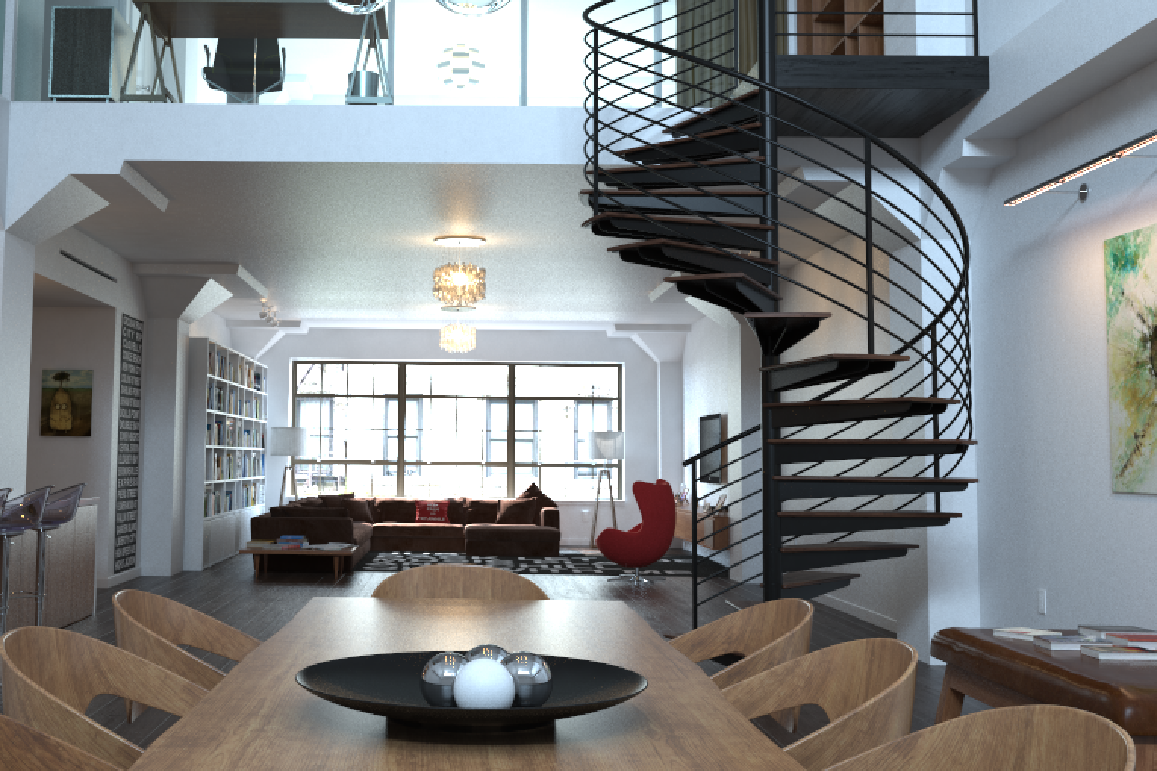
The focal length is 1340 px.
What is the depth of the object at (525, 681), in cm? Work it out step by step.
Edge pixels: (527, 652), (527, 706)
Actual span ≈ 9.2 cm
Span in pixels = 706 − 652 = 54 px
Distance = focal length × actual span ÷ span in pixels = 1340 × 9.2 ÷ 54 = 228.3 cm
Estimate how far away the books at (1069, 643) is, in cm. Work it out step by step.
Edge pixels: (1033, 643), (1114, 643)
Actual span ≈ 32.6 cm
Span in pixels = 1114 − 1033 = 81 px
Distance = focal length × actual span ÷ span in pixels = 1340 × 32.6 ÷ 81 = 539.3 cm
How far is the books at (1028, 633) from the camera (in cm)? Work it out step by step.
Edge pixels: (992, 631), (1063, 635)
Actual span ≈ 30.5 cm
Span in pixels = √((1063 − 992)² + (635 − 631)²) = 71 px
Distance = focal length × actual span ÷ span in pixels = 1340 × 30.5 ÷ 71 = 575.6 cm
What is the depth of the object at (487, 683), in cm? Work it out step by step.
Edge pixels: (453, 685), (514, 684)
Actual span ≈ 9.8 cm
Span in pixels = √((514 − 453)² + (685 − 684)²) = 61 px
Distance = focal length × actual span ÷ span in pixels = 1340 × 9.8 ÷ 61 = 215.3 cm
